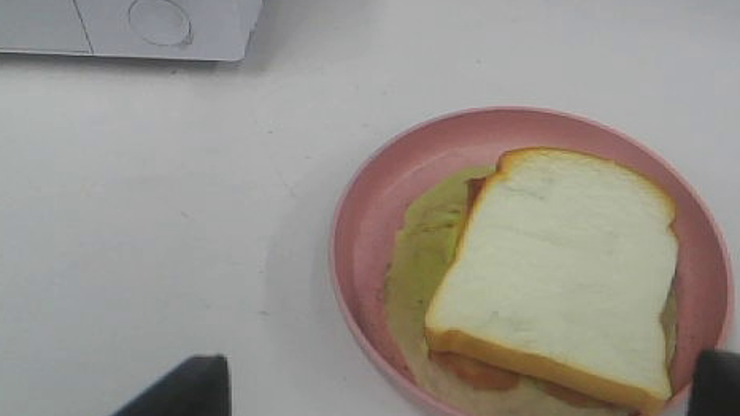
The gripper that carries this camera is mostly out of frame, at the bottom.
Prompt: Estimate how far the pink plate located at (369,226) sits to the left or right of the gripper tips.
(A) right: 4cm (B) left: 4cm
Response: B

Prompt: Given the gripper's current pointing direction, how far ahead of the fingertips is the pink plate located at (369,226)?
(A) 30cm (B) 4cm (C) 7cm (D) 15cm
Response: A

